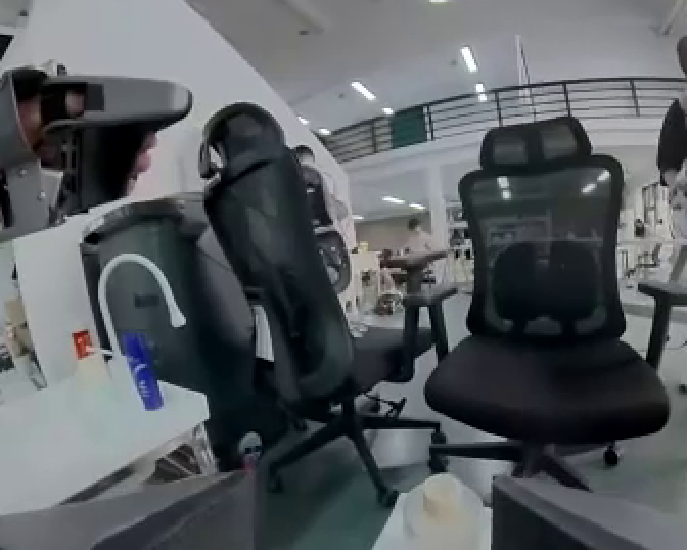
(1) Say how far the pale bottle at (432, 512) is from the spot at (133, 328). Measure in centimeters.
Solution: 115.9 centimeters.
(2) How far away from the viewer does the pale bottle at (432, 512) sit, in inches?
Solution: 7.5 inches.
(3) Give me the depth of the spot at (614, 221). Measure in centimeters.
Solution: 72.7 centimeters.
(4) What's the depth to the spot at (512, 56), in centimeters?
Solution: 505.2 centimeters.
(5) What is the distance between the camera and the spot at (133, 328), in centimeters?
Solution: 99.7 centimeters.
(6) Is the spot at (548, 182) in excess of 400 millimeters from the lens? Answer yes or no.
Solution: Yes.
